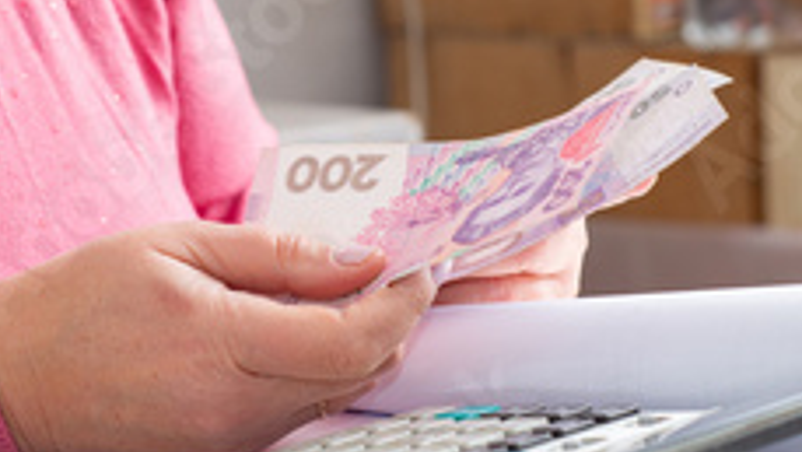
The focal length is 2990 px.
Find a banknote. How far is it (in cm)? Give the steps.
Location: (488, 176)
Edges: (250, 218), (723, 120)
Apparent size = √((723 − 250)² + (218 − 120)²) = 483 px
Real size ≈ 13.1 cm
Depth = focal length × real size ÷ apparent size = 2990 × 13.1 ÷ 483 = 81.1 cm
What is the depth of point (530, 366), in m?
0.808
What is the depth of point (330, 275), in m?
0.790
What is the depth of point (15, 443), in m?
0.805
